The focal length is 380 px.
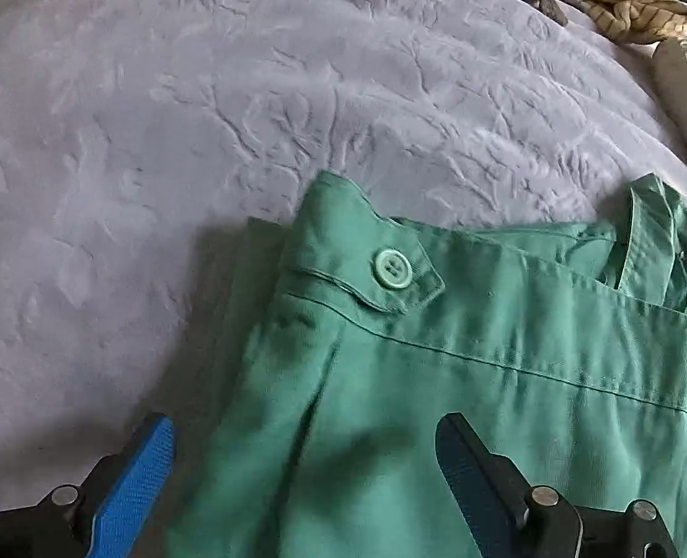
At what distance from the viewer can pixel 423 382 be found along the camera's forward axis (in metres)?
0.14

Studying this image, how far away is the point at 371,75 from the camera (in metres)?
0.22

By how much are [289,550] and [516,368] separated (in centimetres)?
11.4

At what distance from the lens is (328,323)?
0.430 feet

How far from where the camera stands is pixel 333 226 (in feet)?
0.45

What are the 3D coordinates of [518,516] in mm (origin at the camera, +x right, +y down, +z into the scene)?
(40, 50, 65)

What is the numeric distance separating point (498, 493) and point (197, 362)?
12.2 centimetres

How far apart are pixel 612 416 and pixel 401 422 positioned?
11.6 cm

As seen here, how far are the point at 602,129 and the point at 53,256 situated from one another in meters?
0.39

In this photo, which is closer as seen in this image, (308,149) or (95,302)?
(95,302)

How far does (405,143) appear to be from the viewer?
199 mm

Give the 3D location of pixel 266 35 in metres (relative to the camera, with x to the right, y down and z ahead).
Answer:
(-0.046, -0.168, 0.219)

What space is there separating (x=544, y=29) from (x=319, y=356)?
398mm

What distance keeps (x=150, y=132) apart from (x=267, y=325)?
0.13 meters

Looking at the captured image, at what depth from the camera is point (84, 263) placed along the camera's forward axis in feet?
0.48

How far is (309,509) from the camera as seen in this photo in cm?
11.2

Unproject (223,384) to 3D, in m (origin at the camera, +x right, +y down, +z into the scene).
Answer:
(-0.045, 0.040, 0.137)

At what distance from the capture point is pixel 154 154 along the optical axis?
0.567 feet

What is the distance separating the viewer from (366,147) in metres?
0.19

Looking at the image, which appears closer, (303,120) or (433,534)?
(433,534)
